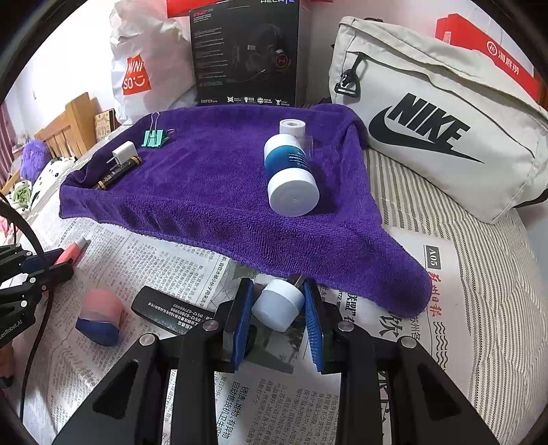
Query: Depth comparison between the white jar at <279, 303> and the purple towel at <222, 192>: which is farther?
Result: The purple towel.
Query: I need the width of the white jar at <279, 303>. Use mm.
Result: ~23 mm.
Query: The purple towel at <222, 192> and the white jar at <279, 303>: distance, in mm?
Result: ~116 mm.
